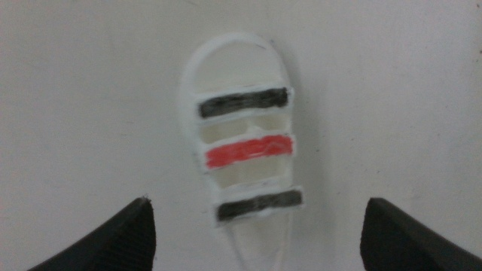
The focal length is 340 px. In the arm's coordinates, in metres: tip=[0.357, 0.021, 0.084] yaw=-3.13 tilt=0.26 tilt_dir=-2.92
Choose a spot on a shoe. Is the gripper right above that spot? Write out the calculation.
Shoe: at (245, 154)
Going straight down, the gripper lands at: (238, 194)
Offset right in the image ≈ 0.004 m
Offset up in the image ≈ 0.016 m
Image right, in the arm's axes = (cos(yaw), sin(yaw)) = (cos(-3.13), sin(-3.13)) = (-1.000, -0.012)
Image up, in the arm's axes = (-sin(yaw), cos(yaw)) = (0.012, -1.000)
Move = offset right × image right + offset up × image up = 0.004 × (-1.000, -0.012) + 0.016 × (0.012, -1.000) = (-0.004, -0.016) m
Target = tip + move = (0.357, 0.021) + (-0.004, -0.016) = (0.353, 0.005) m
Distance to move = √((-0.004)² + (-0.016)²) = 0.016 m
Lined up (within 0.02 m)? 0.016 < 0.02, so yes
